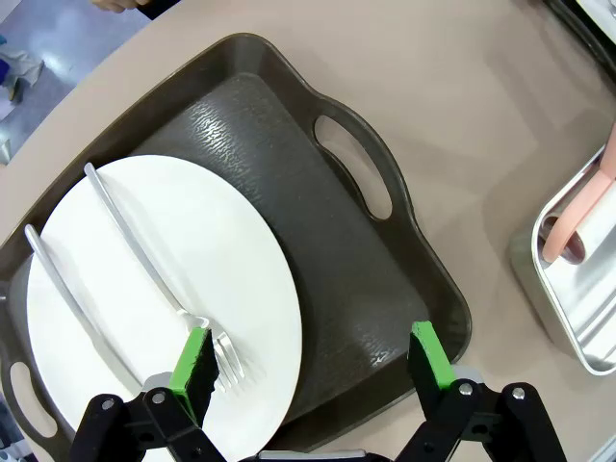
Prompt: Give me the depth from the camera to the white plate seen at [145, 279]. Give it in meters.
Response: roughly 0.245 meters

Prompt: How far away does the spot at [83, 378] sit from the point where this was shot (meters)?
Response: roughly 0.241 meters

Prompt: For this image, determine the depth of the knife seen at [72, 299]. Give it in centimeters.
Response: roughly 24.9 centimeters

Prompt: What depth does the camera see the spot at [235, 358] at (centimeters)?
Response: roughly 22.7 centimeters

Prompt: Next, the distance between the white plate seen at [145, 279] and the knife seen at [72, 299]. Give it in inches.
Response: roughly 3.2 inches

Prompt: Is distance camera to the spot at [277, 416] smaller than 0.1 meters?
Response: no

